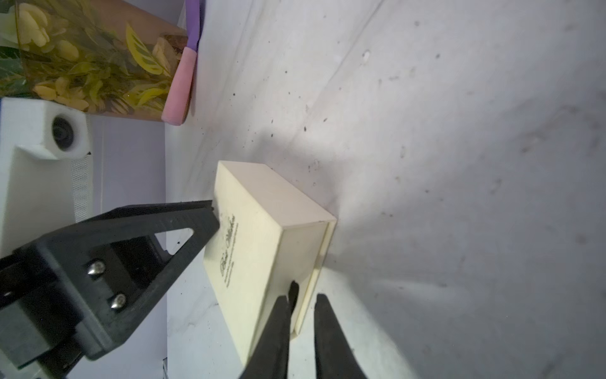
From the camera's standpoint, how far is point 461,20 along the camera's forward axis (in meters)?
0.069

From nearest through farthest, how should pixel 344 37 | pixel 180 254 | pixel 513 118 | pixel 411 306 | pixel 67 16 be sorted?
pixel 513 118 < pixel 411 306 < pixel 344 37 < pixel 180 254 < pixel 67 16

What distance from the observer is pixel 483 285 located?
0.217ft

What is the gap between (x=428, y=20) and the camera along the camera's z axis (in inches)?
3.01

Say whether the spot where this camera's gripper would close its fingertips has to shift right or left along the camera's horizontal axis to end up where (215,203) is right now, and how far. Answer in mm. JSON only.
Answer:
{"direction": "left", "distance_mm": 57}

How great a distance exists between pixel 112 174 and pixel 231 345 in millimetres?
484

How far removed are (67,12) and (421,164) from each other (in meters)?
0.406

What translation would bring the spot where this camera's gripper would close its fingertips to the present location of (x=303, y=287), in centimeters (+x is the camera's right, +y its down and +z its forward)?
(0.2, 0.2, 2.4)

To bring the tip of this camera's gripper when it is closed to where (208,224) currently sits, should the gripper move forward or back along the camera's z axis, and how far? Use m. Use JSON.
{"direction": "forward", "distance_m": 0.043}

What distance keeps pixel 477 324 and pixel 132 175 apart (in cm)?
63.8

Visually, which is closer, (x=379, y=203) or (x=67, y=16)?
(x=379, y=203)

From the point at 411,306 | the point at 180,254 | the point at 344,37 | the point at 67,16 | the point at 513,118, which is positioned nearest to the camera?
the point at 513,118

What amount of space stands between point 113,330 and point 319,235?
121 millimetres

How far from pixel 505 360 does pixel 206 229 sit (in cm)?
14.4

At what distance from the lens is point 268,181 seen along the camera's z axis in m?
0.129

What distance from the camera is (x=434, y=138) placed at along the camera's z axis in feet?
0.247

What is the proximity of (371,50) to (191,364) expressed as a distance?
1.467 ft

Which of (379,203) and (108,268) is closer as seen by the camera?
(379,203)

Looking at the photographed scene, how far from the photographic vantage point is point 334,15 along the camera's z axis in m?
0.109

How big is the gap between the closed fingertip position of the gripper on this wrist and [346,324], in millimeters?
29

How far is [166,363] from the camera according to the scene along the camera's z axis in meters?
0.536

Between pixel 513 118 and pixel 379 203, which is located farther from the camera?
pixel 379 203

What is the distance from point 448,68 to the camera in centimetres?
7.2

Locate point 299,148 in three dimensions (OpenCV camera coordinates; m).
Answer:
(0.000, -0.021, 0.130)

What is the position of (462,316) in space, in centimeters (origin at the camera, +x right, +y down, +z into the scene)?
(5.4, 4.0, 7.0)

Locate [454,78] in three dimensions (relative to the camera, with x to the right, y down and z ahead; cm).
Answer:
(5.2, -3.3, 7.1)

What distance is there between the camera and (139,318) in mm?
123
